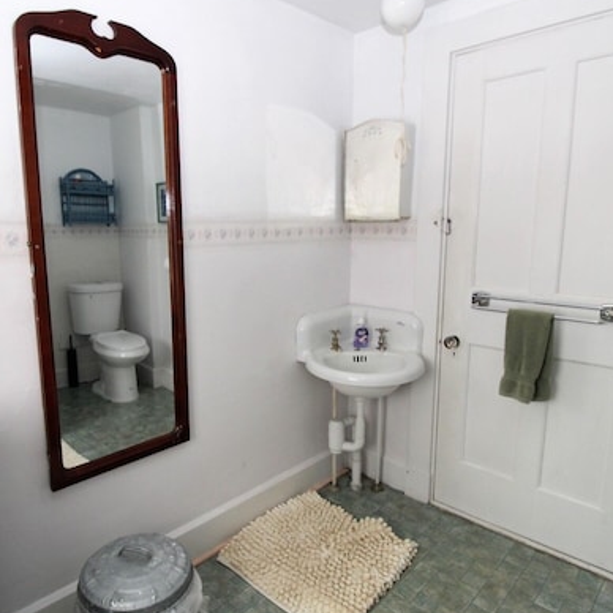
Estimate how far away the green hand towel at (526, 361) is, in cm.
186.6
